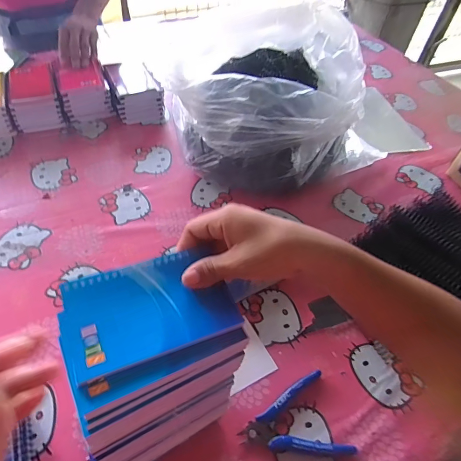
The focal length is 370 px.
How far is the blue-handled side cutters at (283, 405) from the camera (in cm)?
40.6
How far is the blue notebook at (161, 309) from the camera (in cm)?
29.6
